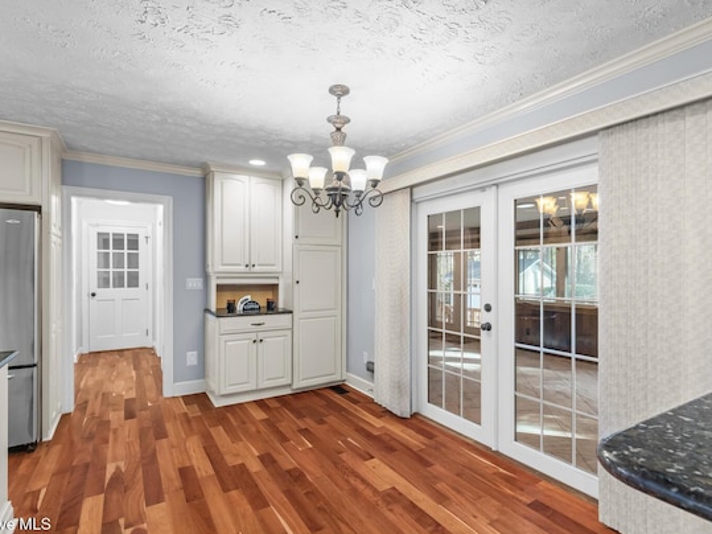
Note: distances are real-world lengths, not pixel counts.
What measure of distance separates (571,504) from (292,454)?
5.84 ft

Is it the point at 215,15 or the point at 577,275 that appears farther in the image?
the point at 577,275

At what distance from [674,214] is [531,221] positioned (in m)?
0.89

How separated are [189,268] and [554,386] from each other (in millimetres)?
3545

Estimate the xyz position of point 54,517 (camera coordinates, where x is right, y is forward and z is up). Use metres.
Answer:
(-1.61, 2.12, -1.34)

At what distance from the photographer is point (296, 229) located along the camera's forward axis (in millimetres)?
4253

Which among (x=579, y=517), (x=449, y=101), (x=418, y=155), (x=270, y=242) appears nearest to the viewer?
(x=579, y=517)

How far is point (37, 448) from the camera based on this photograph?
2944mm

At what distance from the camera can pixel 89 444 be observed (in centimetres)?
300

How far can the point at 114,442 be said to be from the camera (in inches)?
120

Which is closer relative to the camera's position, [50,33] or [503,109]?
[50,33]

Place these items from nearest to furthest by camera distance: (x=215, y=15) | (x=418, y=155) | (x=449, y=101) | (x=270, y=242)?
(x=215, y=15), (x=449, y=101), (x=418, y=155), (x=270, y=242)

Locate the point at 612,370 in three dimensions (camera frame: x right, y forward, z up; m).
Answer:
(1.34, 2.10, -0.54)

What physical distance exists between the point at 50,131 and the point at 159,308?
9.88 feet

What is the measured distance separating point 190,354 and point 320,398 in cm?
146

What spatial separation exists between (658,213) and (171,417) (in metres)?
3.86

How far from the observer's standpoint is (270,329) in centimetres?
414

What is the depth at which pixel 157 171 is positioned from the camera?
4090 millimetres

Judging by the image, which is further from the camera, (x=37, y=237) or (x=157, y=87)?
(x=37, y=237)

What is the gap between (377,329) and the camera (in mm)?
3886

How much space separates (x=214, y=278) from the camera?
4.16 m

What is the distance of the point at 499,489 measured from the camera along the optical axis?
243cm

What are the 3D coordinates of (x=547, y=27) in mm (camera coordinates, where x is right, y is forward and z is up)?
(852, 1792, 1067)
